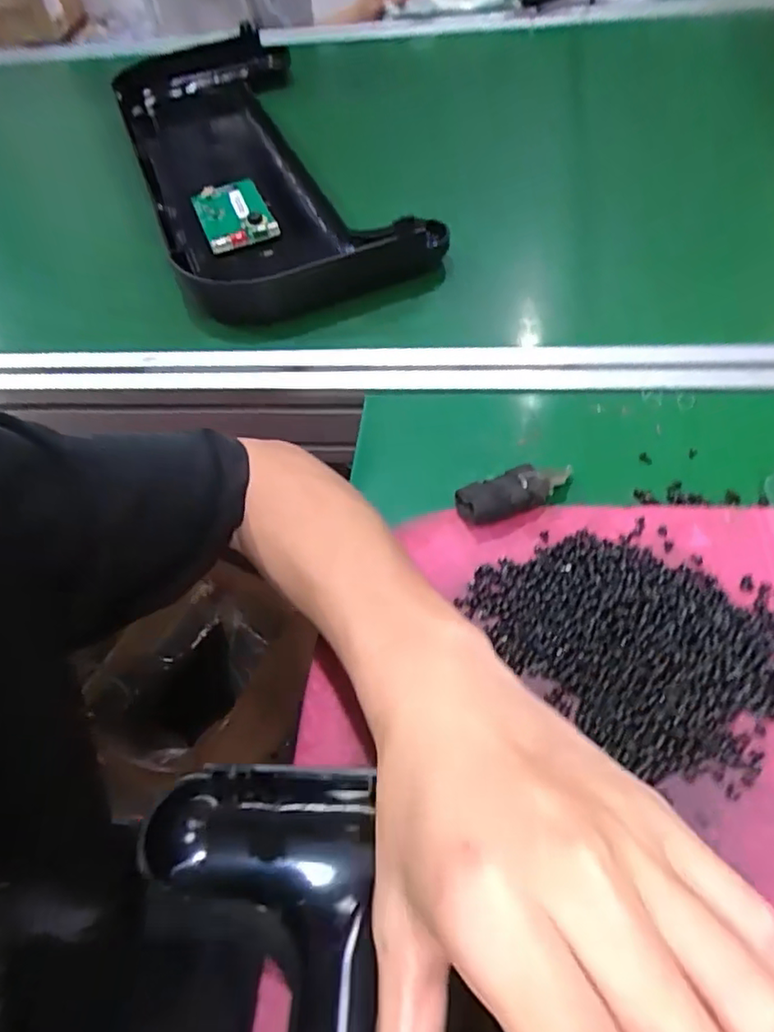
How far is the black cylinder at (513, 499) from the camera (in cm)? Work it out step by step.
Endpoints: (457, 513), (570, 471)
Real size ≈ 6.7 cm
Size in pixels = √((570 − 457)² + (513 − 471)²) = 121 px
Focal length ≈ 640 px
Depth = focal length × real size ÷ size in pixels = 640 × 6.7 ÷ 121 = 35.4 cm
